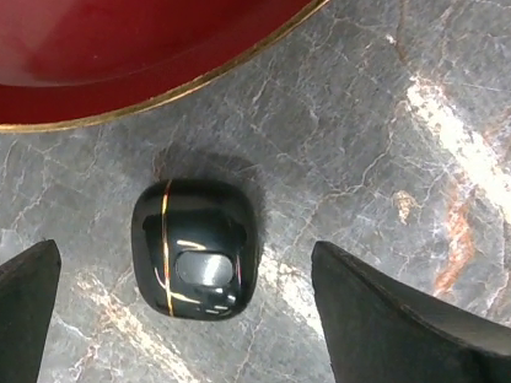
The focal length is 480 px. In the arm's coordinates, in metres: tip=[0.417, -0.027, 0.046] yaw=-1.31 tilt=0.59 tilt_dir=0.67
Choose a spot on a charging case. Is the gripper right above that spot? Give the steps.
Charging case: at (193, 248)
Spot straight below the gripper: (193, 236)
Error right in the image ≈ 0.000 m
Error up in the image ≈ -0.004 m
Image right, in the arm's axes = (cos(yaw), sin(yaw)) = (cos(-1.31), sin(-1.31)) = (0.258, -0.966)
Image up, in the arm's axes = (-sin(yaw), cos(yaw)) = (0.966, 0.258)
Move = error right × image right + error up × image up = 0.000 × (0.258, -0.966) + (-0.004) × (0.966, 0.258) = (-0.004, -0.001) m
Goal = tip + move = (0.417, -0.027) + (-0.004, -0.001) = (0.413, -0.028) m
Distance to move = √((-0.004)² + (-0.001)²) = 0.004 m
Lined up (within 0.02 m)? 0.004 < 0.02, so yes
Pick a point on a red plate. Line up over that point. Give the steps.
Red plate: at (108, 0)
Spot straight below the gripper: (193, 236)
Error right in the image ≈ -0.033 m
Error up in the image ≈ 0.075 m
Image right, in the arm's axes = (cos(yaw), sin(yaw)) = (cos(-1.31), sin(-1.31)) = (0.258, -0.966)
Image up, in the arm's axes = (-sin(yaw), cos(yaw)) = (0.966, 0.258)
Move = error right × image right + error up × image up = -0.033 × (0.258, -0.966) + 0.075 × (0.966, 0.258) = (0.064, 0.051) m
Goal = tip + move = (0.417, -0.027) + (0.064, 0.051) = (0.481, 0.024) m
Distance to move = √(0.064² + 0.051²) = 0.082 m
Lined up to begin with (within 0.02 m)? 0.082 ≥ 0.02, so no
